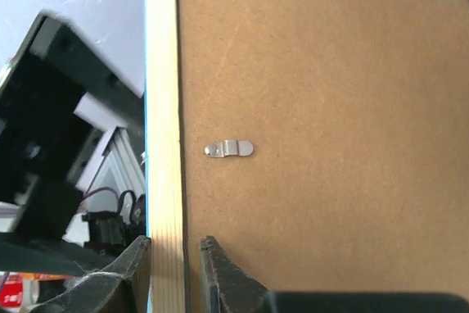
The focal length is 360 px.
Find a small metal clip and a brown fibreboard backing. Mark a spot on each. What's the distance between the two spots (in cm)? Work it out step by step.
Small metal clip: pixel (227, 147), depth: about 16.8 cm
Brown fibreboard backing: pixel (377, 93), depth: about 19.3 cm
Difference in the image plane: about 9.1 cm
Depth difference = 19.3 - 16.8 = 2.5 cm
Distance = sqrt(difference in the image plane^2 + depth difference^2) = sqrt(9.1^2 + 2.5^2) = 9.4 cm
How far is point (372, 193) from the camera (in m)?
0.179
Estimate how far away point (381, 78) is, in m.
0.196
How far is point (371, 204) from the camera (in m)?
0.178
